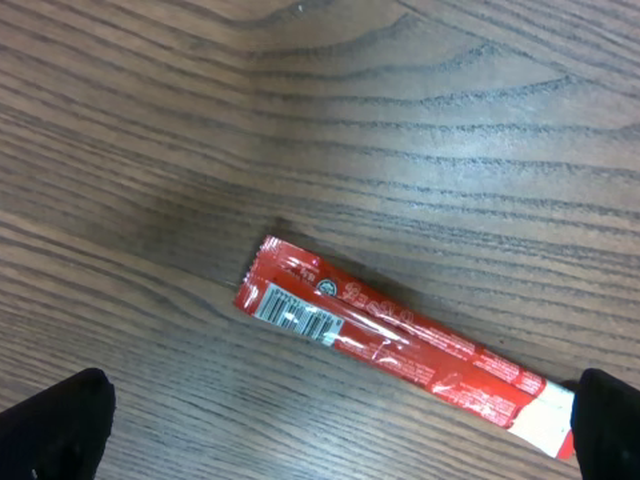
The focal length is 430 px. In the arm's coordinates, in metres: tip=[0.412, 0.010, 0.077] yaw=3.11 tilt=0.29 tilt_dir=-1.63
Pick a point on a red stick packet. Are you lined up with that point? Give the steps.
Red stick packet: at (412, 348)
Where the gripper would land: (332, 297)
Gap right in the picture ≈ 0.032 m
Gap up in the picture ≈ -0.021 m
Picture right, in the arm's axes = (cos(yaw), sin(yaw)) = (cos(3.11), sin(3.11)) = (-1.000, 0.032)
Picture up, in the arm's axes = (-sin(yaw), cos(yaw)) = (-0.032, -1.000)
Move = gap right × picture right + gap up × picture up = 0.032 × (-1.000, 0.032) + (-0.021) × (-0.032, -1.000) = (-0.031, 0.022) m
Goal = tip + move = (0.412, 0.010) + (-0.031, 0.022) = (0.381, 0.032) m
Length of the move = √((-0.031)² + 0.022²) = 0.038 m
Lined up (within 0.02 m)? 0.038 ≥ 0.02, so no
